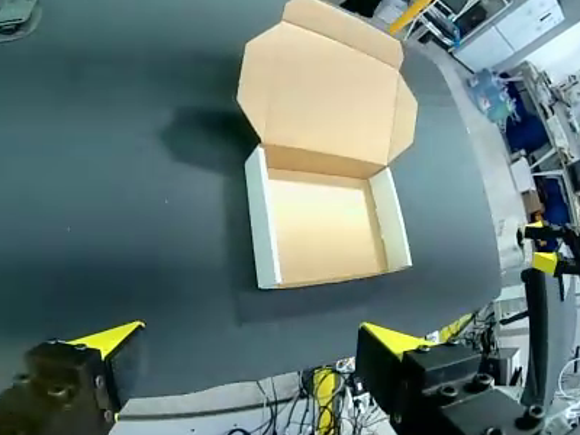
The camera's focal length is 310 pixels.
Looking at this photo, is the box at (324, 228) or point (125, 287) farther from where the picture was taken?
The box at (324, 228).
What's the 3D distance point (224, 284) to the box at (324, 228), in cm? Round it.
14 centimeters.
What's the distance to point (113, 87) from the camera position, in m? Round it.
0.28 meters.
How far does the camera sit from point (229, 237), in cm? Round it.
31 centimeters.
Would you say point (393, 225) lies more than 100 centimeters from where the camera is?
No.
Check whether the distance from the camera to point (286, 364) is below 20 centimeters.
No.
